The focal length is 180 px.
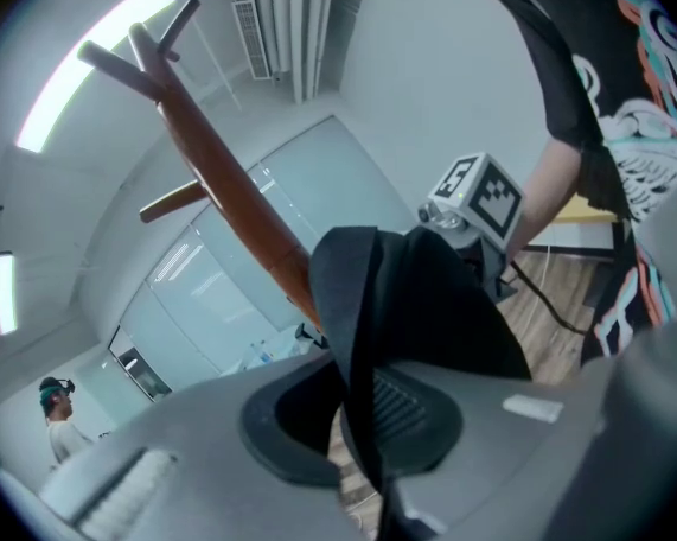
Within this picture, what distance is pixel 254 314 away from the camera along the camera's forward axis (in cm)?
201.7

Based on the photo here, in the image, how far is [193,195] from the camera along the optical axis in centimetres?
11.5

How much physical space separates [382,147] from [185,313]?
130.80 inches

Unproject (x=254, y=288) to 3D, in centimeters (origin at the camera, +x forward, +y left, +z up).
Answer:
(197.6, 97.9, -21.7)

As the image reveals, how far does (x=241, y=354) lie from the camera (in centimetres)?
205.3

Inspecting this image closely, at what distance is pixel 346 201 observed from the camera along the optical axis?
79.86 inches

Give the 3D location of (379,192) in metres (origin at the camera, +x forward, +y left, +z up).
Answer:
(2.091, -0.516, 0.971)

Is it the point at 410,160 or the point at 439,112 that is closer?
the point at 439,112

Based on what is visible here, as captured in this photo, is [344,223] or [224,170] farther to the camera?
[344,223]

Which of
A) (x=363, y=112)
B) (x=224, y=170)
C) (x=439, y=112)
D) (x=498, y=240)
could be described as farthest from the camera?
(x=363, y=112)

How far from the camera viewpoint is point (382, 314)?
0.102m

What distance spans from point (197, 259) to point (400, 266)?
95.41 inches

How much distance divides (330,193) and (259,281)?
1312mm

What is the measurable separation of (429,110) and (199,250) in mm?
2813

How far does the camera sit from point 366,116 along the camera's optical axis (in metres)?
1.817

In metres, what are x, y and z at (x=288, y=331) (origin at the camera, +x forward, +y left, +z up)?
(1.822, 0.530, -0.651)

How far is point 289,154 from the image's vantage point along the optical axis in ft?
6.039

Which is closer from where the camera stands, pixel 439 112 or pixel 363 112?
pixel 439 112

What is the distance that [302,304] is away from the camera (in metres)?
0.132

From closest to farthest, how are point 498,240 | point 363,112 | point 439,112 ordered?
point 498,240 → point 439,112 → point 363,112

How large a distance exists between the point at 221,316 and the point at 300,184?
6.059ft

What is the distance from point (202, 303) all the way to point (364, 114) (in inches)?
122.39

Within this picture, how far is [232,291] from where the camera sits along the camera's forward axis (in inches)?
76.31
